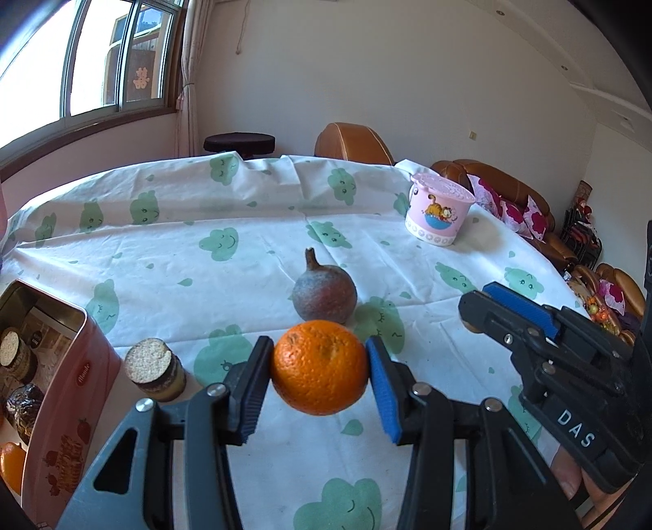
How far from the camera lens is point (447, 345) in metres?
0.191

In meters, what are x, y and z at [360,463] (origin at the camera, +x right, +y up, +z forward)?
(0.024, -0.105, 0.112)

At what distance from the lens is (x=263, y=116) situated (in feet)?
6.314

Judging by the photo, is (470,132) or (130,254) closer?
(130,254)

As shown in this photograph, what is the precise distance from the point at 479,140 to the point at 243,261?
297.9 cm

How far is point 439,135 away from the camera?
2.042m

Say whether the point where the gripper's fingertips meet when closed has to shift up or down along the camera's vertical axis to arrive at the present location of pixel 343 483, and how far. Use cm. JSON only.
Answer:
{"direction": "down", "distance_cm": 7.7}

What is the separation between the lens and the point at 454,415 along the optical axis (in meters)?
0.066

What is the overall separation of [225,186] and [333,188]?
0.509ft

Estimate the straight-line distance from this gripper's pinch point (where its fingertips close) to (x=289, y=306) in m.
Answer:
0.073

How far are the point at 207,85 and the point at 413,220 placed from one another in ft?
8.109

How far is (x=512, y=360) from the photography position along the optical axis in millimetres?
88

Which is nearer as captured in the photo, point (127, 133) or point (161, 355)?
point (161, 355)

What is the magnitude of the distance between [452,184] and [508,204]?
2368 millimetres

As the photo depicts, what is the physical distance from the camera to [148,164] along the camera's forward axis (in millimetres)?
276

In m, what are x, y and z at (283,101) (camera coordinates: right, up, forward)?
(-0.329, 1.629, 1.852)

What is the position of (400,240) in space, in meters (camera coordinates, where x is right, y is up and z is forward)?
(0.112, 0.053, 0.327)

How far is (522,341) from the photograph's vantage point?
82mm

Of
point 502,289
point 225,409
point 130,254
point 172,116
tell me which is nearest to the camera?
point 225,409

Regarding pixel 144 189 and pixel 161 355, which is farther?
pixel 144 189

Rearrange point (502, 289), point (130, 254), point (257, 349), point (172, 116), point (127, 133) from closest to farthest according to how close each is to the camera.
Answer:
point (257, 349) → point (502, 289) → point (130, 254) → point (127, 133) → point (172, 116)

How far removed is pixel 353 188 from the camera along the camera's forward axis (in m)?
0.361

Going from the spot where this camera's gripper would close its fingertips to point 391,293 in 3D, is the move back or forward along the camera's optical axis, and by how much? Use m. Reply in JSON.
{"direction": "forward", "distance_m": 0.099}

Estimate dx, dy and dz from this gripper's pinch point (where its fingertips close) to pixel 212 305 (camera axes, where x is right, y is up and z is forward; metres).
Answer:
(-0.084, 0.014, 0.055)

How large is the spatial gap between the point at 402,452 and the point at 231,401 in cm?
11.2

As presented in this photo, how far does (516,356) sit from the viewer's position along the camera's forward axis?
8.5cm

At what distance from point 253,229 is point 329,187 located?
0.134 m
